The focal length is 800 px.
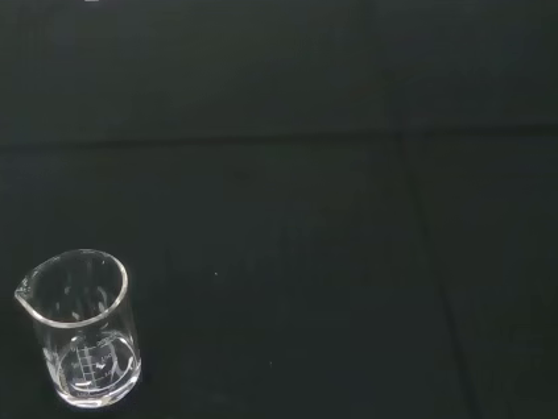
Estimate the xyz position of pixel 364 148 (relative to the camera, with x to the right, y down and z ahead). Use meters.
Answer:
(0.086, -0.062, 0.804)

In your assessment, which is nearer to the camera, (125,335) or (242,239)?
(125,335)

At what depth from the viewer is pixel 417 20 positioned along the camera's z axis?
99.2cm

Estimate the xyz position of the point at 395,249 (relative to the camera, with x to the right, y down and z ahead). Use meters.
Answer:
(0.100, 0.035, 0.699)

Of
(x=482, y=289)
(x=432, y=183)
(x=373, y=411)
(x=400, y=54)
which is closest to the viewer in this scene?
(x=373, y=411)

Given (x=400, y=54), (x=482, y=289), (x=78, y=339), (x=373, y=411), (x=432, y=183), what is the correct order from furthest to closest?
(x=400, y=54), (x=432, y=183), (x=482, y=289), (x=373, y=411), (x=78, y=339)

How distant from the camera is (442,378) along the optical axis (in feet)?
1.975

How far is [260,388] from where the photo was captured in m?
0.596

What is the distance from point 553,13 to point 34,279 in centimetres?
73.7

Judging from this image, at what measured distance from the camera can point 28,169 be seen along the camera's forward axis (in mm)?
781

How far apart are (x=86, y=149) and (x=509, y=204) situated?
1.351ft

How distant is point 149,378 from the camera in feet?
1.973

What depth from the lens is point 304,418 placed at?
0.577m

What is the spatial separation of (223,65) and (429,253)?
1.172ft

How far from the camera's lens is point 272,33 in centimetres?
96.8

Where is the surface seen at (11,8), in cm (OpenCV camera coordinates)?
(-33.9, -25.5, 101.4)

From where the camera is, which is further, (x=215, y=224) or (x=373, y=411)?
(x=215, y=224)

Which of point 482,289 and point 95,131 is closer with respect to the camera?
point 482,289

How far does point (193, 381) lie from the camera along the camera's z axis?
59.9cm

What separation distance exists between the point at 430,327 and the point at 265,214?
0.605 ft

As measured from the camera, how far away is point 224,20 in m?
0.993

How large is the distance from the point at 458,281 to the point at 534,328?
7.0 cm

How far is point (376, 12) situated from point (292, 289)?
1.560 feet
